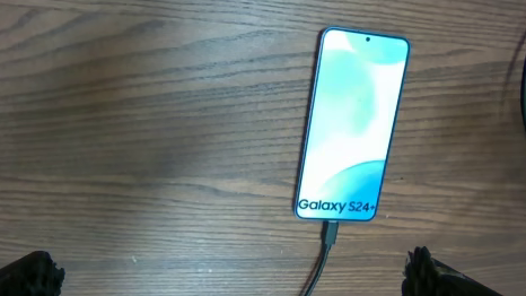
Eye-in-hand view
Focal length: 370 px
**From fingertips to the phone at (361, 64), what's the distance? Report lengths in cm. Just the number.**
23.8

